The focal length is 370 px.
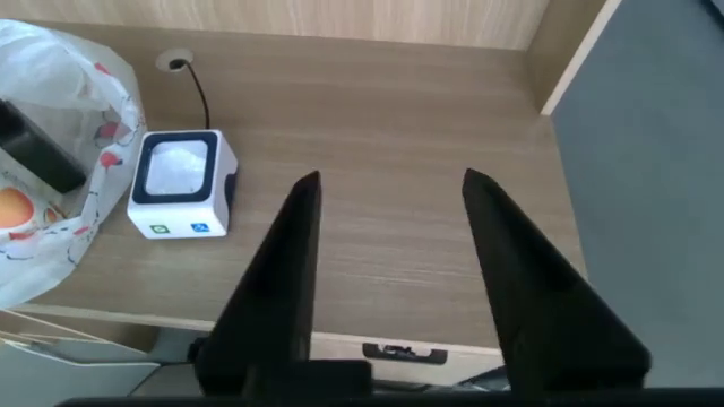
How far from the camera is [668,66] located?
1731 mm

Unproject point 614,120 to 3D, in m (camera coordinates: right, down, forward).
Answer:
(1.069, -0.341, 1.541)

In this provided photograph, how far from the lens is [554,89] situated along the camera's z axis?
0.49 m

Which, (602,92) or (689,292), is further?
(602,92)

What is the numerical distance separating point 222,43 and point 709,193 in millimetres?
1688

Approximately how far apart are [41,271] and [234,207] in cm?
20.4

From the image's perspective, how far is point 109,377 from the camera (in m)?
1.00

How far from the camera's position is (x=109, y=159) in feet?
1.33

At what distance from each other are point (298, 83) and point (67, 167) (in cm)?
31.5

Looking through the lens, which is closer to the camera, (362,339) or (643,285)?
(362,339)

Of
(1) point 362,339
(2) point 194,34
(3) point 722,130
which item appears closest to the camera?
(1) point 362,339

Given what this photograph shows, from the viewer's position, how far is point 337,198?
455 millimetres

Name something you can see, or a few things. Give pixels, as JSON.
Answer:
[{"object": "navy-framed window", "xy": [179, 183]}]

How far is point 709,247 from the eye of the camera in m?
1.23

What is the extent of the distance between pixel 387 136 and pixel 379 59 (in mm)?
160

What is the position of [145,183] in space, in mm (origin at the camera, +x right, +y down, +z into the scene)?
(-231, -19, 396)

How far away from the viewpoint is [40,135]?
1.331ft

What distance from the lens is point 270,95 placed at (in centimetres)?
54.6
